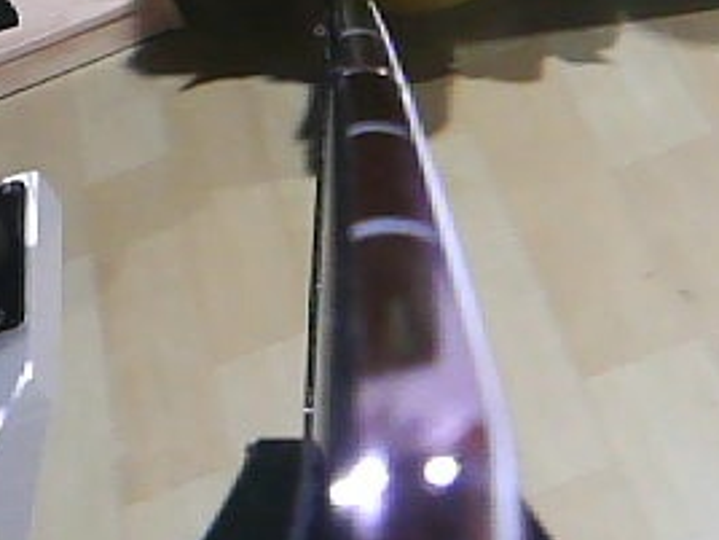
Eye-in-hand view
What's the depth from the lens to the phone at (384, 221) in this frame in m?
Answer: 0.11 metres
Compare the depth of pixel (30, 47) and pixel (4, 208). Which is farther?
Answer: pixel (30, 47)
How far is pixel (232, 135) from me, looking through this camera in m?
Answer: 1.74 metres
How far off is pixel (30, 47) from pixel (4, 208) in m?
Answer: 1.40 metres
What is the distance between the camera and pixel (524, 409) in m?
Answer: 1.36 metres
